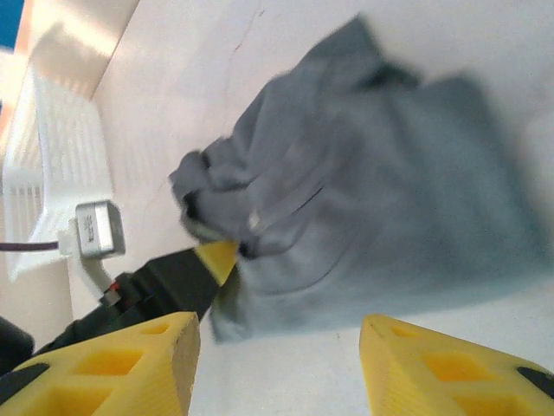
nearer to lens (point (297,350) / point (96,344)): Point (96,344)
point (413,126) camera range: 0.18 m
farther item, point (214,207) vs point (534,92): Point (214,207)
depth at point (532,196): 0.17 m
range to point (266,401): 0.30 m
